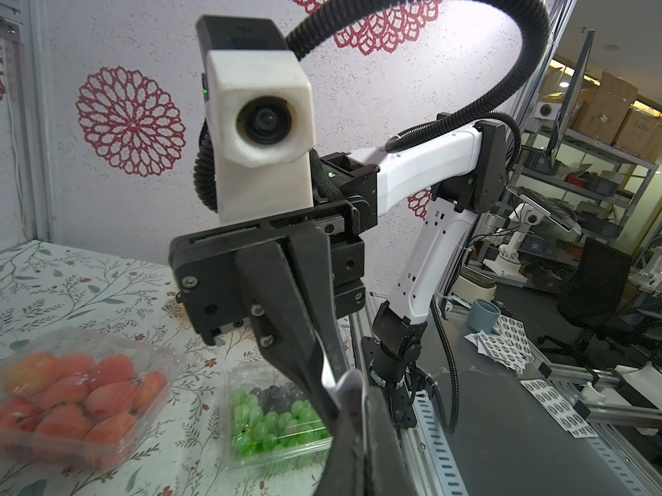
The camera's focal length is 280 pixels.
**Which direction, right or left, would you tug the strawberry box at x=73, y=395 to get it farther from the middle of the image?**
left

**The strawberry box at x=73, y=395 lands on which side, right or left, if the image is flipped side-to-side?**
right

